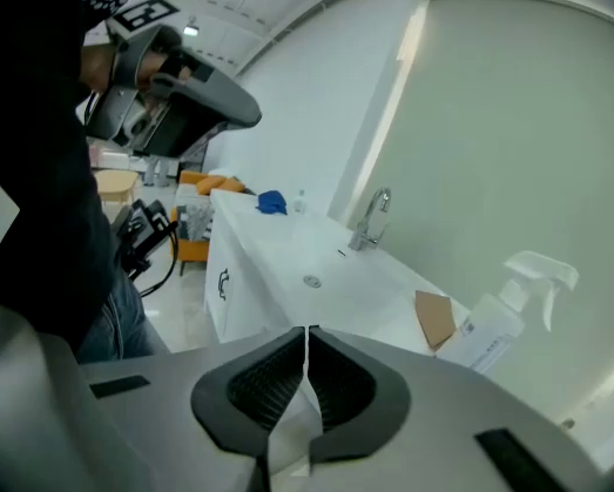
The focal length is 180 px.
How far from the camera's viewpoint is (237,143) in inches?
84.77

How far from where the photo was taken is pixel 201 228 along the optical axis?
1.091 meters

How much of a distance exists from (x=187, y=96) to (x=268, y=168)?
1.418 metres

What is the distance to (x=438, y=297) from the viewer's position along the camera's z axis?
0.446 m

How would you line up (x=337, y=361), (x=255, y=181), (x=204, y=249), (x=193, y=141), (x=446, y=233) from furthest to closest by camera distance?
(x=255, y=181) > (x=204, y=249) > (x=446, y=233) > (x=193, y=141) > (x=337, y=361)

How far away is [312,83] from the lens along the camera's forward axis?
38.97 inches

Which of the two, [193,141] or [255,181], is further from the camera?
[255,181]

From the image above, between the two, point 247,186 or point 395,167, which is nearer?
point 395,167

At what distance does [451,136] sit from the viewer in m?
0.560

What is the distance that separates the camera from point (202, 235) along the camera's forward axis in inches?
44.02

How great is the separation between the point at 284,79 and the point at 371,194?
1.513 meters

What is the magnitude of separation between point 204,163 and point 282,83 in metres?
2.577

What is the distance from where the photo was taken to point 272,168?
52.98 inches

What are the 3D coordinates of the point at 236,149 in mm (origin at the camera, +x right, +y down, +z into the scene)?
(-990, -1345, 2166)

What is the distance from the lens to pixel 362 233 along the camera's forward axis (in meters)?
0.647

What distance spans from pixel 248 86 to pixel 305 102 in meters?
2.163

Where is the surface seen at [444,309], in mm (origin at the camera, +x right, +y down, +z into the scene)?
(391, 184, 412)
